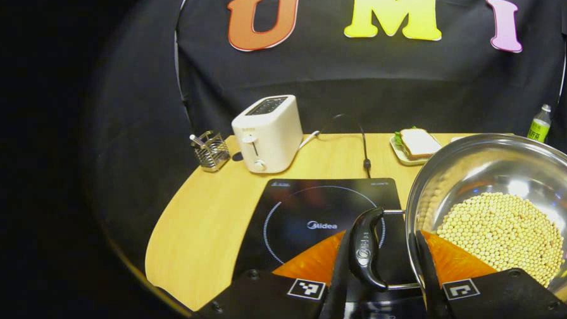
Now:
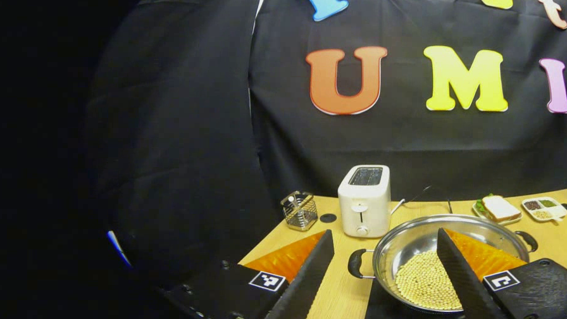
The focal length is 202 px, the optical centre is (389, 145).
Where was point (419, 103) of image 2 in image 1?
[337, 31]
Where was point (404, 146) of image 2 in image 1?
[319, 75]
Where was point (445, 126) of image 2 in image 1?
[366, 53]
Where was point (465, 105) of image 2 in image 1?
[389, 32]
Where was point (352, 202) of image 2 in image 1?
[243, 133]
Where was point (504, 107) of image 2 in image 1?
[437, 37]
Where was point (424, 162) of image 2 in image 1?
[341, 93]
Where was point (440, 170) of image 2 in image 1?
[360, 102]
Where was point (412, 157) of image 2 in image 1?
[328, 86]
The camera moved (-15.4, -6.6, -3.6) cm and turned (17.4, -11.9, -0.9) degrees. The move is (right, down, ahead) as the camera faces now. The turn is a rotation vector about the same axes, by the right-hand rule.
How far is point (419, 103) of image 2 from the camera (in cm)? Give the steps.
Same point in image 1: (337, 31)
Lens distortion: too large to triangulate
Depth by eye ≈ 73.2 cm
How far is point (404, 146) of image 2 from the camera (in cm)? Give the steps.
Same point in image 1: (319, 75)
Lens distortion: too large to triangulate
Depth by eye ≈ 75.9 cm
